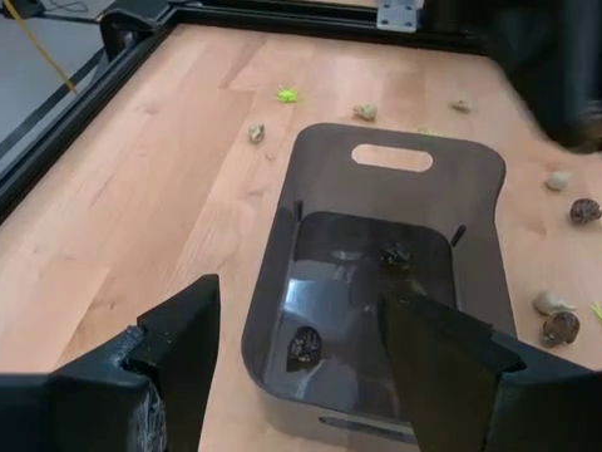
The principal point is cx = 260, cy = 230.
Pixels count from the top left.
Input: Please determine the vector pointing from the gripper's fingertips to the dark brown trinket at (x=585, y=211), with components in m along the camera axes (x right, y down, z forward).
Output: (0.258, -0.035, 0.222)
